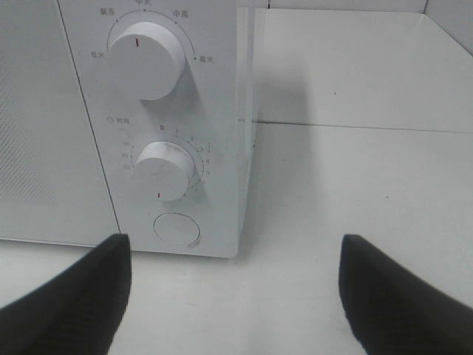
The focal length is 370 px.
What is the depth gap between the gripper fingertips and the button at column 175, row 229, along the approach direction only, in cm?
14.6
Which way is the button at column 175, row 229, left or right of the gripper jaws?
left
